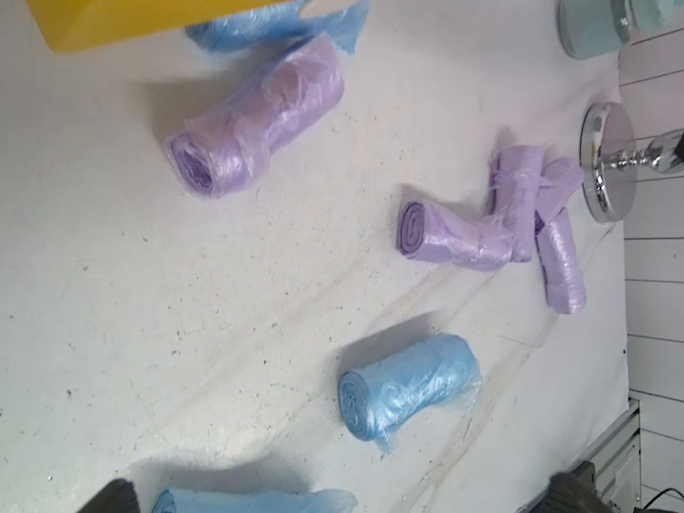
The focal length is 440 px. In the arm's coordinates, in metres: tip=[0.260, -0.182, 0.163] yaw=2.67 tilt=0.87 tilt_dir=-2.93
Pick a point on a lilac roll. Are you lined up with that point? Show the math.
Lilac roll: at (223, 145)
Going straight down, the gripper lands at: (112, 369)
Error right in the picture ≈ 0.035 m
Error up in the picture ≈ 0.095 m
Picture right, in the arm's axes = (cos(yaw), sin(yaw)) = (cos(2.67), sin(2.67)) = (-0.891, 0.454)
Picture up, in the arm's axes = (-sin(yaw), cos(yaw)) = (-0.454, -0.891)
Move = error right · picture right + error up · picture up = 0.035 · (-0.891, 0.454) + 0.095 · (-0.454, -0.891) = (-0.074, -0.069) m
Goal = tip + move = (0.260, -0.182) + (-0.074, -0.069) = (0.186, -0.251) m
Length of the move = √((-0.074)² + (-0.069)²) = 0.101 m
Lined up (within 0.02 m)? 0.101 ≥ 0.02, so no
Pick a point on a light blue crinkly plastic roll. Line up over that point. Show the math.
Light blue crinkly plastic roll: at (429, 373)
Going straight down, the gripper lands at: (112, 369)
Error right in the picture ≈ 0.189 m
Error up in the picture ≈ -0.025 m
Picture right, in the arm's axes = (cos(yaw), sin(yaw)) = (cos(2.67), sin(2.67)) = (-0.891, 0.454)
Picture up, in the arm's axes = (-sin(yaw), cos(yaw)) = (-0.454, -0.891)
Move = error right · picture right + error up · picture up = 0.189 · (-0.891, 0.454) + (-0.025) · (-0.454, -0.891) = (-0.157, 0.108) m
Goal = tip + move = (0.260, -0.182) + (-0.157, 0.108) = (0.103, -0.074) m
Length of the move = √((-0.157)² + 0.108²) = 0.191 m
Lined up before the move (within 0.02 m)? 0.191 ≥ 0.02, so no
